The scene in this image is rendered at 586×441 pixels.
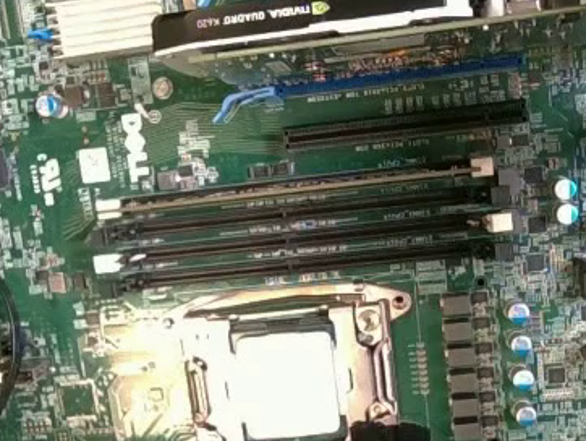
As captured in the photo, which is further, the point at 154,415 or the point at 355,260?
the point at 154,415

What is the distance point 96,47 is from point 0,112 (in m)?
0.05

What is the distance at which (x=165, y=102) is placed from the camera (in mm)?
257

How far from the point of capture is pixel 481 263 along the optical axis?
0.803ft

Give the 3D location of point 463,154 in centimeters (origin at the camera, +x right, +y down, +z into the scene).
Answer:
(6.6, -2.5, 24.2)

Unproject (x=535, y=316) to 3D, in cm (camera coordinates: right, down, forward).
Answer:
(9.5, 3.8, 24.4)

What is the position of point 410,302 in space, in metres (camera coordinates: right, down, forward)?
(0.047, 0.032, 0.249)

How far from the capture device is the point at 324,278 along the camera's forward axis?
253 millimetres

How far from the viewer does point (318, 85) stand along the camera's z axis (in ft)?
0.80

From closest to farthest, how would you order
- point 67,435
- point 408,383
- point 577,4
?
point 577,4 → point 408,383 → point 67,435

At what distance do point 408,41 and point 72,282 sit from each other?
17.2 cm

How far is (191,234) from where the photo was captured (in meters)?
0.26

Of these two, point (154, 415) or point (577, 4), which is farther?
point (154, 415)

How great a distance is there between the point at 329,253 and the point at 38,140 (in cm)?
12.7

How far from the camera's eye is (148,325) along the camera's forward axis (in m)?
0.27

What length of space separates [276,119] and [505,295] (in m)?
0.11

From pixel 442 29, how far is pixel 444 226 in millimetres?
90

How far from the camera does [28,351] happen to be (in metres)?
0.28

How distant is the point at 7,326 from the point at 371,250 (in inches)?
6.24

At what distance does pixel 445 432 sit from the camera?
0.25 metres

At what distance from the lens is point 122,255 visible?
0.823 feet

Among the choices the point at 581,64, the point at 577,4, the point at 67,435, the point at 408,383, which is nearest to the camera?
the point at 577,4
